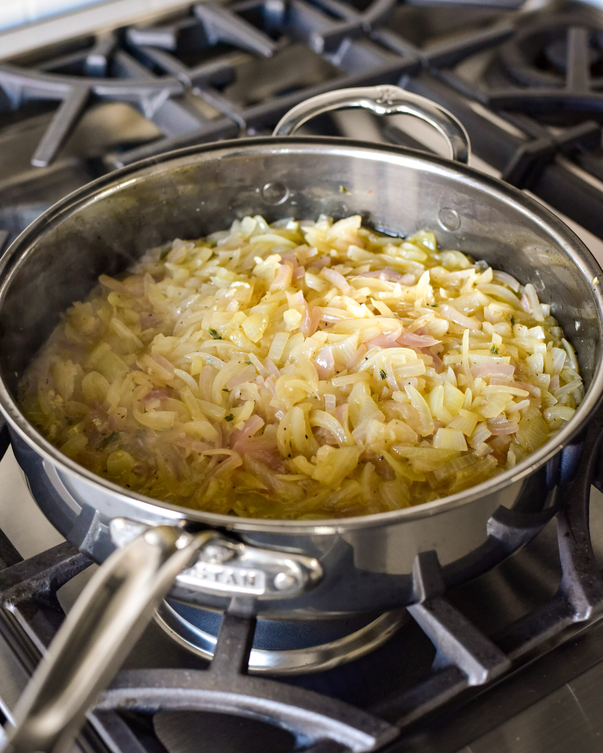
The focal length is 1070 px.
The stove burner located at (286, 635) appears at a camera distance of 48 cm.
Looking through the camera, the pan handle located at (382, 108) is about 57 cm away.
Of the pair the sliced onion located at (390, 276) and the spot at pixel (405, 594), the one farther out is the sliced onion located at (390, 276).
In this image, the spot at pixel (99, 43) is behind the spot at pixel (477, 439) by roughly 21 cm.
The spot at pixel (545, 423) appears at a camera distance of 53 cm.
